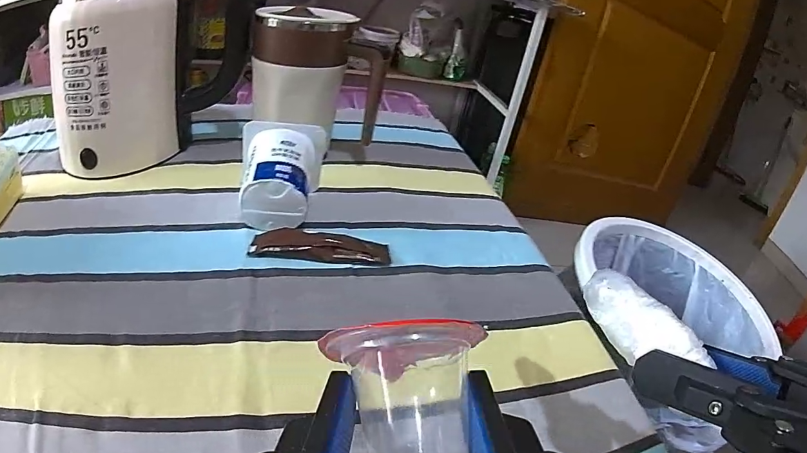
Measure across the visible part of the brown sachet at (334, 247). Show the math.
Actual span ≈ 9.3 cm
Edge pixels: (252, 240), (389, 253)
Span in the image = √((389 − 252)² + (253 − 240)²) = 138 px
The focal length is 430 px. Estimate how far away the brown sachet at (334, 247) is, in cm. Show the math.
Distance = focal length × actual span / span in the image = 430 × 9.3 / 138 = 29.0 cm
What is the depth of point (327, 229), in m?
0.300
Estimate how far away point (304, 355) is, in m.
0.212
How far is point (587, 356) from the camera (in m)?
0.252
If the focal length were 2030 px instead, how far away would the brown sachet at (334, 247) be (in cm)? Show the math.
Distance = focal length × actual span / span in the image = 2030 × 9.3 / 138 = 136.8 cm
